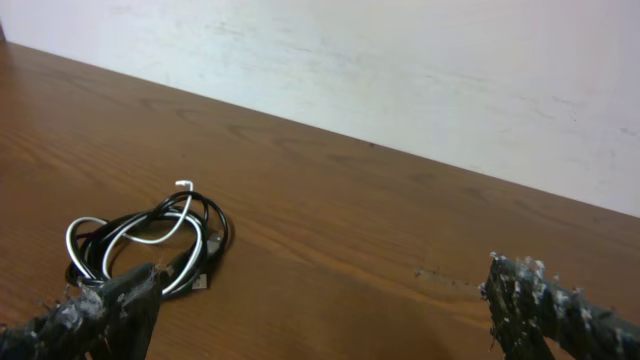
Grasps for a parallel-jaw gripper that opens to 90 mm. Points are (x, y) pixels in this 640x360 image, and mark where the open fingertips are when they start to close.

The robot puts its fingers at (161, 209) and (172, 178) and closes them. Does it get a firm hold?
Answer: No

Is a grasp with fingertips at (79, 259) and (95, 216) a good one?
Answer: No

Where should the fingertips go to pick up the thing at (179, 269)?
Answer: [[148, 248], [153, 204]]

